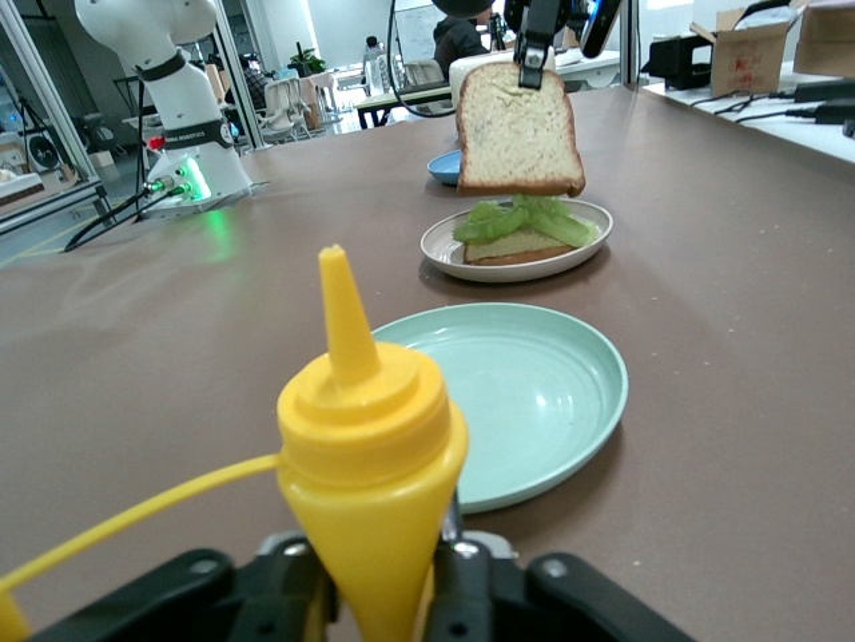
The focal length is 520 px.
Query: How far does the mint green plate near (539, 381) sit to either side of the jaws, in metres?
Result: 0.083 to the right
Query: How far does the tan bread slice near (517, 133) sit to either side of the jaws, in metres?
Result: 0.097 to the right
Query: What's the distance from the claw tips to the yellow squeeze bottle near (376, 438), in metres? Number only.
Result: 0.081
Query: How far should I advance the hand so its fingertips are level with the tan bread slice near (517, 133), in metres? Number only.
Result: 0.355
Query: how far in front of the tool tip is the mint green plate, along the approach
Use metres. Number only.
Result: 0.174
